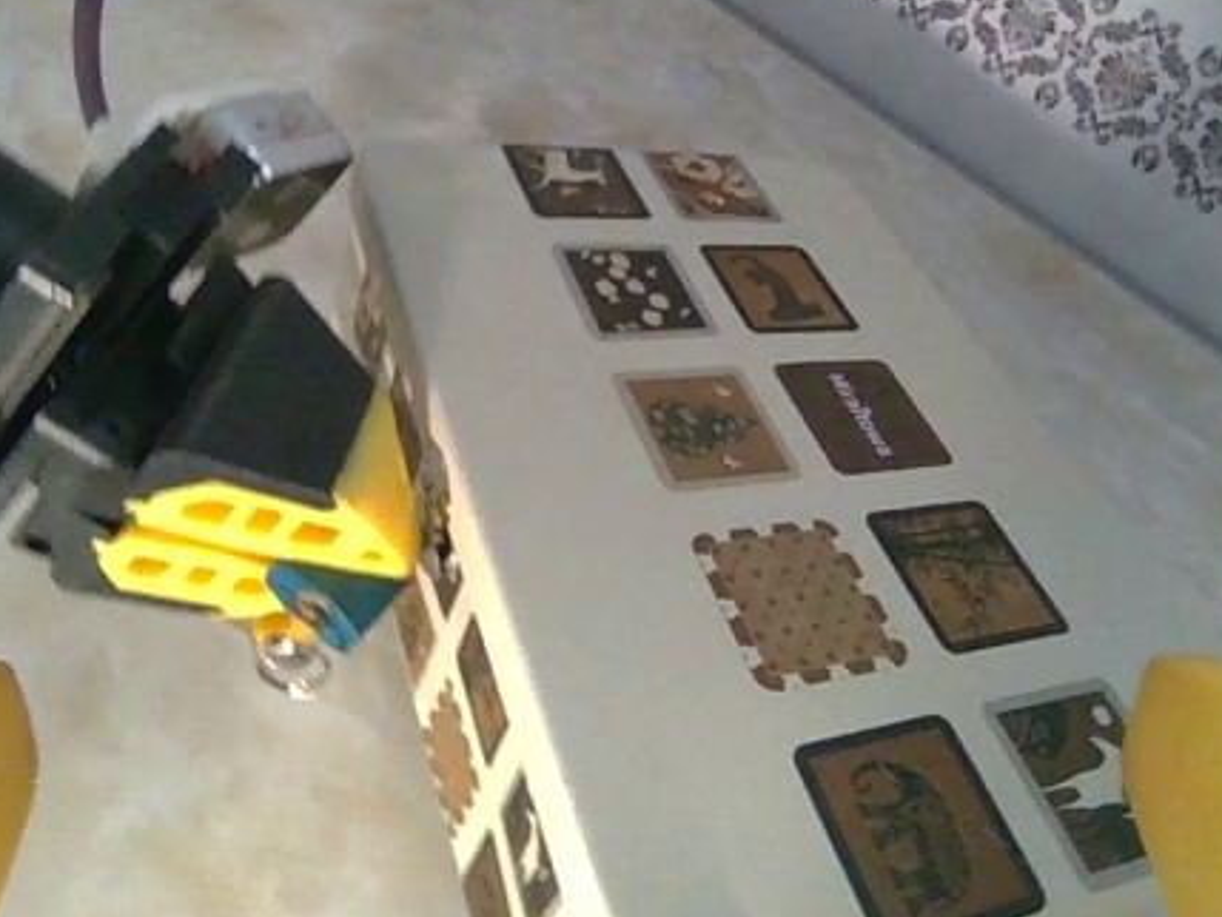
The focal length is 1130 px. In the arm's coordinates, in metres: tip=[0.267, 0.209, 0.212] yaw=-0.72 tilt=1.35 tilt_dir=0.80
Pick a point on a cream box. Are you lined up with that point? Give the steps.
Cream box: at (633, 539)
Going straight down, the gripper lands: below the image
Error right in the image ≈ 0.038 m
Error up in the image ≈ 0.113 m
Image right, in the arm's axes = (cos(yaw), sin(yaw)) = (cos(-0.72), sin(-0.72)) = (0.752, -0.659)
Image up, in the arm's axes = (-sin(yaw), cos(yaw)) = (0.659, 0.752)
Move = error right × image right + error up × image up = 0.038 × (0.752, -0.659) + 0.113 × (0.659, 0.752) = (0.103, 0.060) m
Target = tip + move = (0.267, 0.209) + (0.103, 0.060) = (0.370, 0.269) m
Distance to move = √(0.103² + 0.060²) = 0.119 m
Lined up (within 0.02 m)? 0.119 ≥ 0.02, so no
